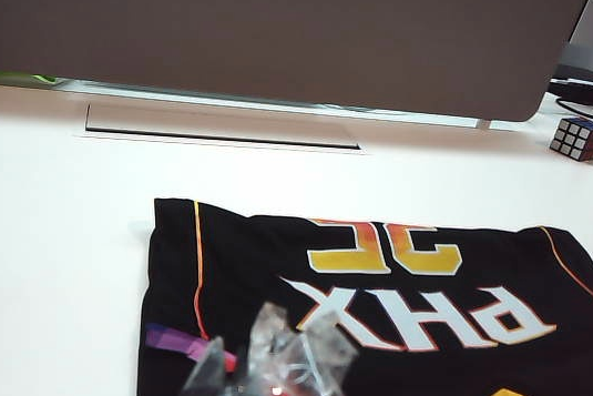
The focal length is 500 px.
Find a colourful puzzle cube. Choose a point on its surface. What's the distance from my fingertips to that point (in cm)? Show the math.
Where the fingertips would meet: at (229, 366), depth: about 9.5 cm
Colourful puzzle cube: at (578, 140), depth: about 89.0 cm
Forward = object depth - fingertip depth = 89.0 - 9.5 = 79.5 cm
Right of the fingertips: about 53.6 cm
Down from the fingertips: about -8.0 cm
Distance = sqrt(forward^2 + right^2 + down^2) = sqrt(79.5^2 + 53.6^2 + (-8.0)^2) = 96.2 cm
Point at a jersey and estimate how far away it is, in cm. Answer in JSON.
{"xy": [480, 328], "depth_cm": 40.2}
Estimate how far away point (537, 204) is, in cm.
67.6
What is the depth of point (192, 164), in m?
0.589
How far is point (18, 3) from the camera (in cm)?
64.2
